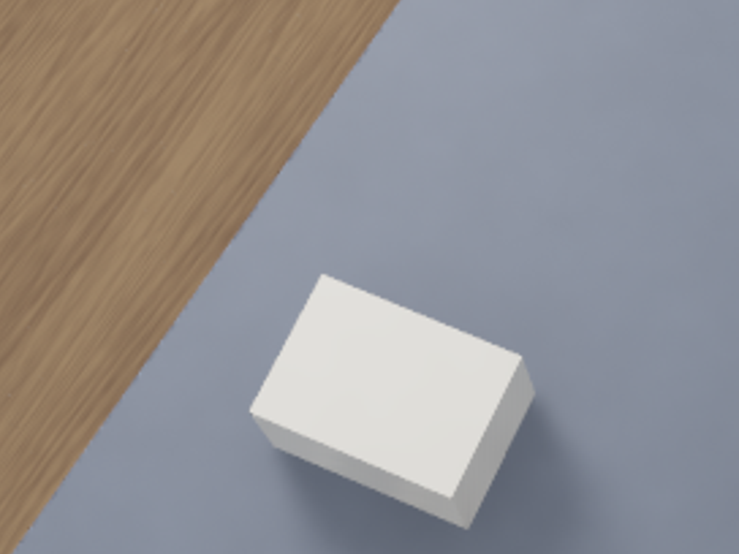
Depth estimate for the spot at pixel (286, 139), please. (in cm) Tell me briefly.
173.5 cm.
From the camera, how far is the block near (395, 400), in cm? Tell me briefly.
I'd say 82.9 cm.
Find the depth of the spot at pixel (403, 99). (in cm) Tell me briefly.
Roughly 91.4 cm.
If you measured straight from the block near (395, 400) to the spot at pixel (286, 139) with a ruler, what would you get, in cm? Tell me briefly.
It's about 91.8 cm.
Could you work out the distance between the spot at pixel (503, 218) and the spot at pixel (305, 346), in cm? Tell me briefly.
Roughly 9.5 cm.
Less than 41 cm between the lens and the spot at pixel (503, 218)?
No
